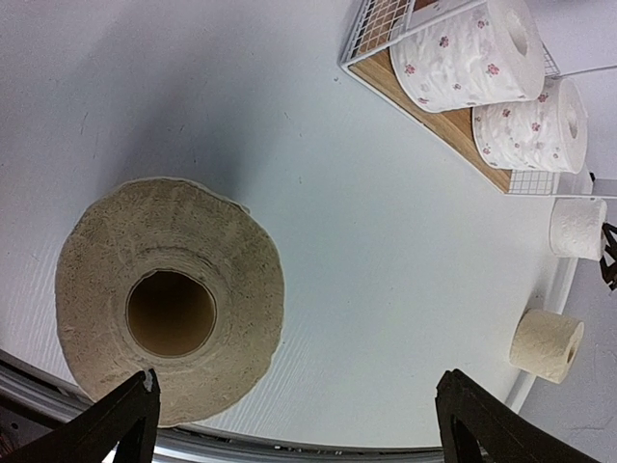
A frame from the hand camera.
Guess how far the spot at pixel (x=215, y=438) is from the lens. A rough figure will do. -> Somewhere near 10 inches.
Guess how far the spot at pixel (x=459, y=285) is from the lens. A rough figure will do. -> Somewhere near 15 inches.
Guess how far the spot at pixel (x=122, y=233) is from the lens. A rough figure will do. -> Somewhere near 5 inches.
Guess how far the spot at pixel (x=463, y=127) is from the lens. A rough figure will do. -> Somewhere near 13 inches.
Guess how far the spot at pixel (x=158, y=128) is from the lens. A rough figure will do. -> Somewhere near 8 inches.
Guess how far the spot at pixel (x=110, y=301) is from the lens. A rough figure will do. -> Somewhere near 5 inches.
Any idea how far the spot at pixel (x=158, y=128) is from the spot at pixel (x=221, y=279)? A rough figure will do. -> The distance is about 5 inches.
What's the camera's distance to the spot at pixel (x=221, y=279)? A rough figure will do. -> That's 5 inches.
